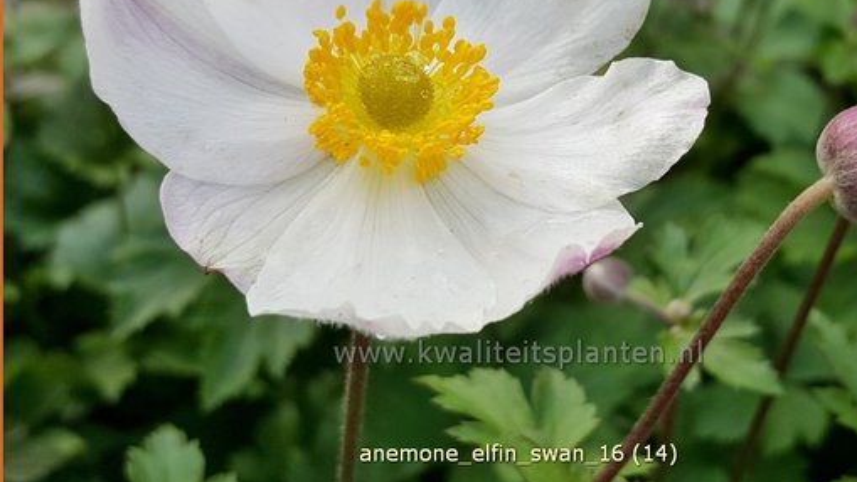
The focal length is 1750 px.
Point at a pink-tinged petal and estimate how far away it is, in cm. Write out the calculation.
Position in the image: (423, 253)
Opposite edges: (261, 267), (635, 226)
Apparent size = sqrt((635 - 261)^2 + (267 - 226)^2) = 376 px
Real size ≈ 3.3 cm
Depth = focal length * real size / apparent size = 1750 * 3.3 / 376 = 15.4 cm
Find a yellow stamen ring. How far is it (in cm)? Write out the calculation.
Position in the image: (398, 90)
Opposite edges: (303, 68), (487, 110)
Apparent size = sqrt((487 - 303)^2 + (110 - 68)^2) = 189 px
Real size ≈ 1.7 cm
Depth = focal length * real size / apparent size = 1750 * 1.7 / 189 = 15.7 cm
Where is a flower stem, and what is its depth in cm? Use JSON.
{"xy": [788, 349], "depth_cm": 18.2}
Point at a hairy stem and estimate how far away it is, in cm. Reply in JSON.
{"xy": [714, 324], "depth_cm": 15.1}
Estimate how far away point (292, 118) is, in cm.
16.1
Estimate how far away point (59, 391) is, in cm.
21.5
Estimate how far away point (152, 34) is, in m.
0.153
